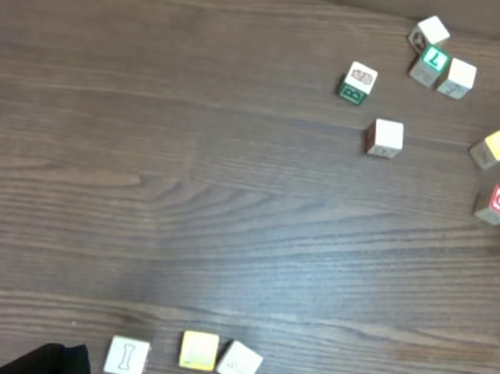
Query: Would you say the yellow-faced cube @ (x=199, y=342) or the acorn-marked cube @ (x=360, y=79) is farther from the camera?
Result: acorn-marked cube
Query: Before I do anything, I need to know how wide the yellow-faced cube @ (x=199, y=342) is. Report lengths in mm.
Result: 31
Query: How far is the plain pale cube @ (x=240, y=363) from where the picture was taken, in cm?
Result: 39.1
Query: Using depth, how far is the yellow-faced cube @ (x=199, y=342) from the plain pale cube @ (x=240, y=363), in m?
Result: 0.039
